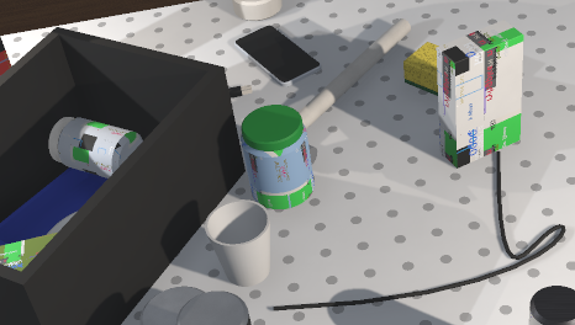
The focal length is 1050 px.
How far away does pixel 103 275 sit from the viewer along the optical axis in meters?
1.151

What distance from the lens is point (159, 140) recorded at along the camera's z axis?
118.6 cm

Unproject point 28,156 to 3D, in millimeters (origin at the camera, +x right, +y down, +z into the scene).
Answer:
(-337, -7, 1375)

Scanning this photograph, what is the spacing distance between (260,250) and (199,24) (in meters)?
0.577

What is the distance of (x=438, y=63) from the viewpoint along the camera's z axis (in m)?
1.262

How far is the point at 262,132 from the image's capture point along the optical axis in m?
1.258

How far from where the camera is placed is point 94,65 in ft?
4.507

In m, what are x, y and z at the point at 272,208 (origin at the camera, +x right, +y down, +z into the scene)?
(-0.019, 0.058, 1.311)

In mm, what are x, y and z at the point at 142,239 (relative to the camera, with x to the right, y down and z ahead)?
(-166, 88, 1203)

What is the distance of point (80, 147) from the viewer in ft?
4.327

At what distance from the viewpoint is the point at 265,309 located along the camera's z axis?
1196mm

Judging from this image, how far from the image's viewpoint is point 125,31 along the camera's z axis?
166.8 cm

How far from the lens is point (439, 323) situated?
1149 millimetres

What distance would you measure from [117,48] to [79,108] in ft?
0.502
